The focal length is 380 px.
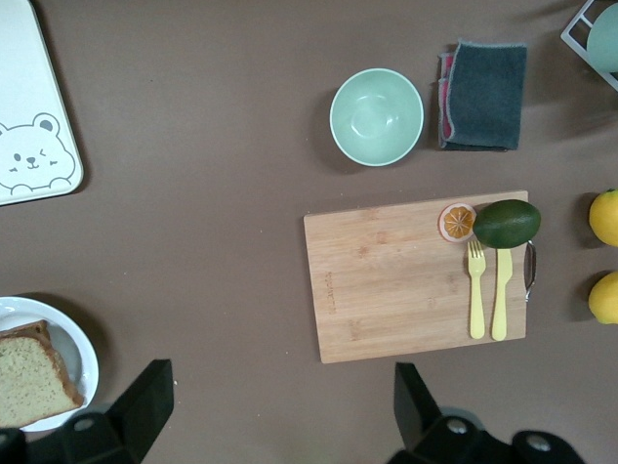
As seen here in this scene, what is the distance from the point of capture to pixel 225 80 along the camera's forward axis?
1.692 ft

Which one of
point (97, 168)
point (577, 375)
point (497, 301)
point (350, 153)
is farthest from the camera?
point (577, 375)

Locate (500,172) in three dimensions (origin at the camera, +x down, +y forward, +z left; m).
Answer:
(-0.087, 0.547, -0.280)

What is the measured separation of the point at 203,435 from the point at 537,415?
566 millimetres

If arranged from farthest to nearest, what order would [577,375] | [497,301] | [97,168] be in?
[577,375] > [497,301] > [97,168]

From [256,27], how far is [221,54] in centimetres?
5.8

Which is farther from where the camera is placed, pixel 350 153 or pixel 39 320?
pixel 39 320

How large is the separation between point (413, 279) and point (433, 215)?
0.101m

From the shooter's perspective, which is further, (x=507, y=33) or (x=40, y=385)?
(x=40, y=385)

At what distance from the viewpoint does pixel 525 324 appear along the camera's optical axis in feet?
1.958

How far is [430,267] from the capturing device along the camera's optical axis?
0.564 m

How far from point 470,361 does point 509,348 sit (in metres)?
0.067

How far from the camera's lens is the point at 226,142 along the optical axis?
0.532 metres

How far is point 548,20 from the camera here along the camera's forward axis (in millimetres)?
506

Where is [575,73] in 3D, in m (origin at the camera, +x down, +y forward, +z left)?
(-0.221, 0.521, -0.372)

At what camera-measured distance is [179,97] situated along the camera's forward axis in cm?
51.9

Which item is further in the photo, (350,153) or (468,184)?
(468,184)

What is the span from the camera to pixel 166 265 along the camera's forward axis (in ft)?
1.861

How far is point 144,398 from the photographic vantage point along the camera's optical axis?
124 millimetres

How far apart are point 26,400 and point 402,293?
592mm

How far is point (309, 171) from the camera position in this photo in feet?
1.781

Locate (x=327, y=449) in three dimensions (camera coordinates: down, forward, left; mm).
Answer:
(372, 639, -32)

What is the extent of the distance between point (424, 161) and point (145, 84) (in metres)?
0.402
